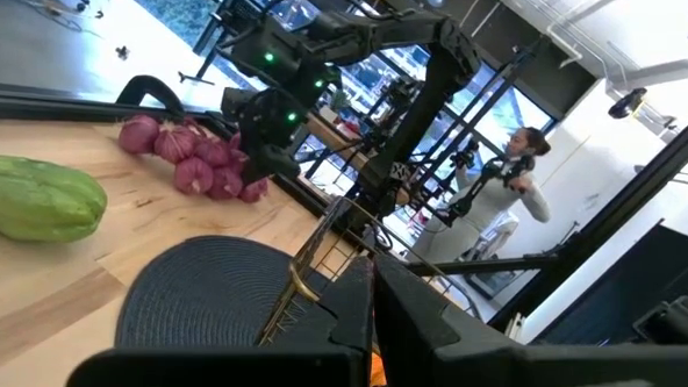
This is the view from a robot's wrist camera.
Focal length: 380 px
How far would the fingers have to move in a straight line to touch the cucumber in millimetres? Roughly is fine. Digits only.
266
